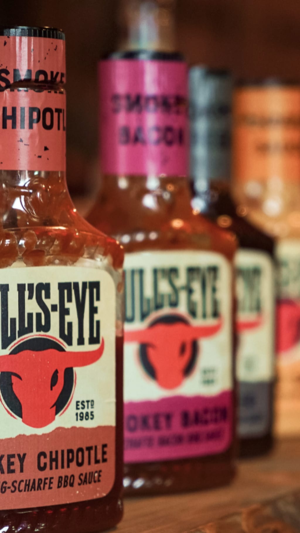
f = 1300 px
Question: What would you say the width of the pink neck label located at (143, 117) is? Use a full sentence.
Answer: The span of the pink neck label located at (143, 117) from edge to edge is 3.6 cm.

Question: Please tell me how long the cream colored label located at (177, 354) is. Use a full sentence.
Answer: Physically, the cream colored label located at (177, 354) is about 8.7 cm in length.

Question: How long is the blurred bottle in background located at (248, 253), as best you can tell? Use a full sentence.
Answer: End to end, the blurred bottle in background located at (248, 253) spans about 18.3 cm.

